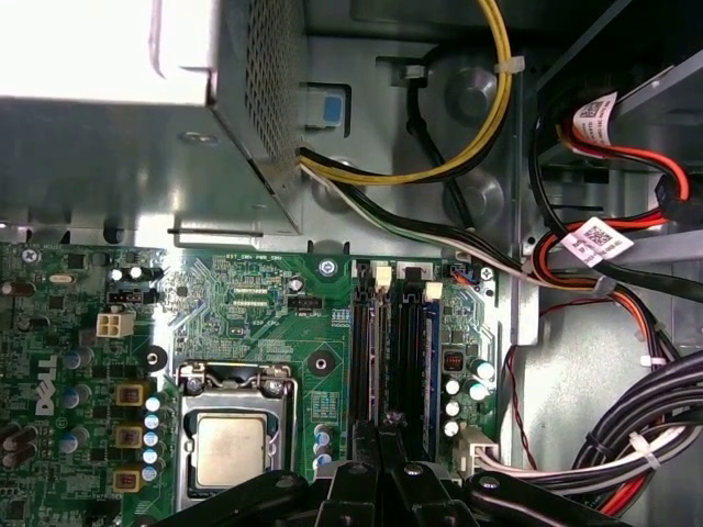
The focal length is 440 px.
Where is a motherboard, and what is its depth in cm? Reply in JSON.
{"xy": [169, 376], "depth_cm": 19.2}
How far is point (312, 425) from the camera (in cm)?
19.5
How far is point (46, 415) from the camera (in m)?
0.191
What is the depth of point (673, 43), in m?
0.123
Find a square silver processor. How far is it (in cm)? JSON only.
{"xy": [227, 458], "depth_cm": 18.7}
